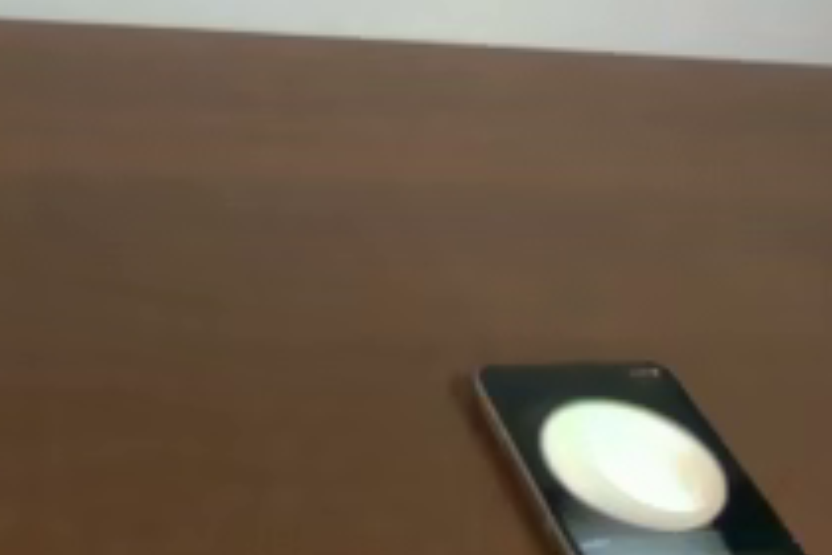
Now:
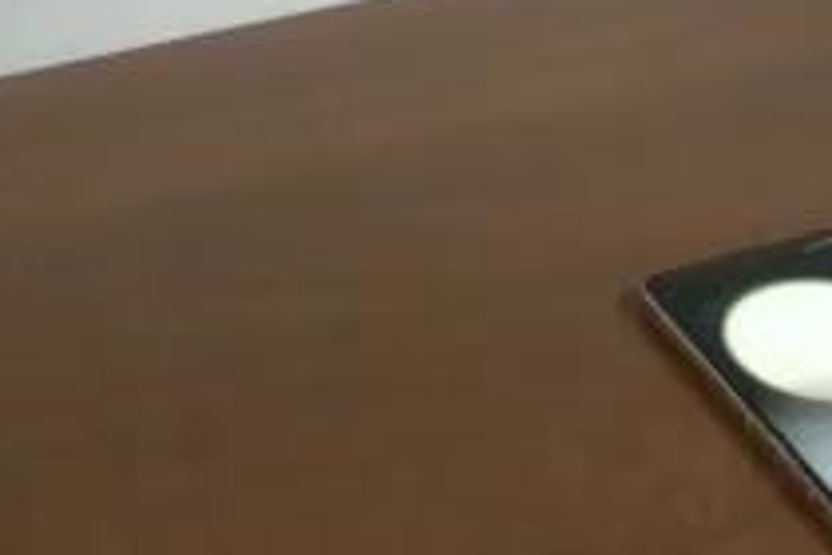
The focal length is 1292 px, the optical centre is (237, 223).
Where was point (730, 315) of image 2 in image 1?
[550, 420]
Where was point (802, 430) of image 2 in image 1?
[593, 541]
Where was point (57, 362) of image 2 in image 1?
out of view
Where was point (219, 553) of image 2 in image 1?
[24, 540]
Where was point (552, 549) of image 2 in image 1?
out of view
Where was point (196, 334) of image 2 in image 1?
[40, 319]
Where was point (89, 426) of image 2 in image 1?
out of view
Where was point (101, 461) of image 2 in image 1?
out of view
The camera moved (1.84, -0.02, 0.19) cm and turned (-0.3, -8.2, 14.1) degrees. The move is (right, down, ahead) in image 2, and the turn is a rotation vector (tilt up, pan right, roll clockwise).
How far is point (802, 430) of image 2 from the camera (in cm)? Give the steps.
Same point in image 1: (593, 541)
Lens distortion: small
Without the rotation = (593, 541) rotated by (0.3, 8.2, -14.1) degrees = (871, 427)
Shift in x = 871 - 802 = 69 px
Pixels from centre = 871 - 237 = 634 px
Depth = (focal length · move right - pixels from centre · move ahead) / shift = (1292 · 1.84 - 634 · 0.19) / 69 = (2377.28 - 120.46) / 69 = 2256.82 / 69 = 32.7 cm
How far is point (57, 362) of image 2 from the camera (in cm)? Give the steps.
Same point in image 1: out of view, so can't triangulate
Depth by eye ≈ 41.9 cm
